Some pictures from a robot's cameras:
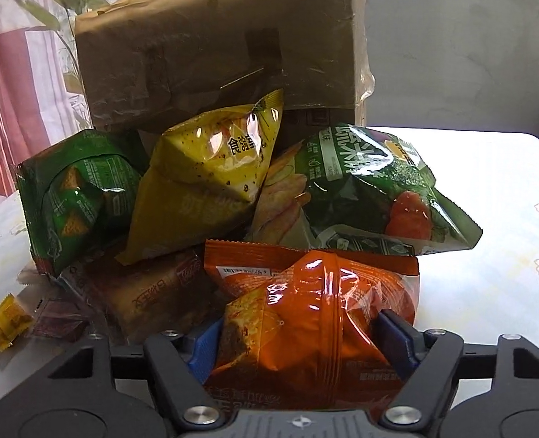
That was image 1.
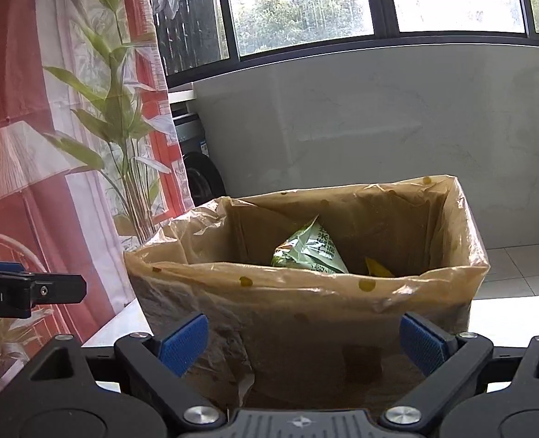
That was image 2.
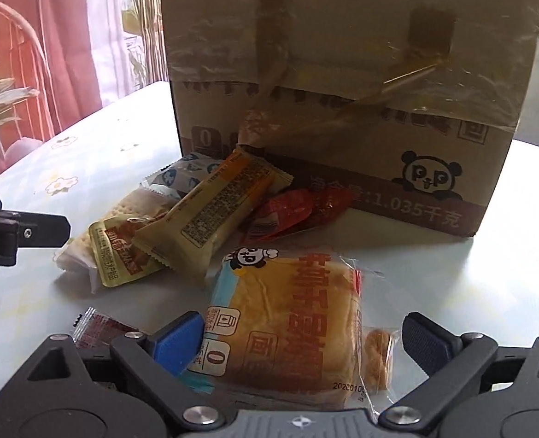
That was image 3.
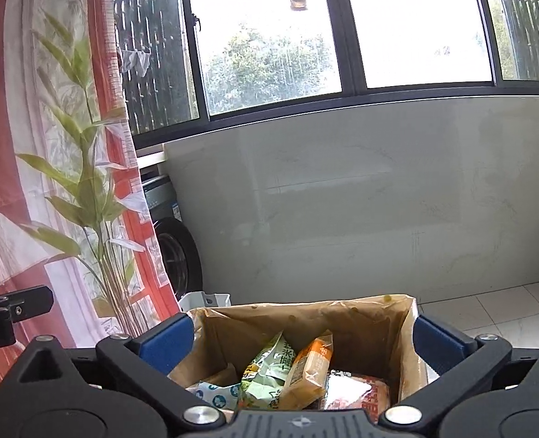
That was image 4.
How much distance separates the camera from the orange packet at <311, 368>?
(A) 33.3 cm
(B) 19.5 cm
(A) 33.3 cm
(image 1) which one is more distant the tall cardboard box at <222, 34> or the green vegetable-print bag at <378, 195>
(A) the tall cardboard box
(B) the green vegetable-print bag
(A) the tall cardboard box
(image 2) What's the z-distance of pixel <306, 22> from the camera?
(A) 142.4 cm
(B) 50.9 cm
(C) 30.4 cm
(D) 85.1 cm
(A) 142.4 cm
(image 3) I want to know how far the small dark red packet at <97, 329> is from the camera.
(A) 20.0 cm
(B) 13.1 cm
(A) 20.0 cm
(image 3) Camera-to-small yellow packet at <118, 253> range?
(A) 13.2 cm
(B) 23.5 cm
(B) 23.5 cm
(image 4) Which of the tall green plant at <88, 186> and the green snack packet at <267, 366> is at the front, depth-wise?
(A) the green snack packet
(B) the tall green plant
(A) the green snack packet
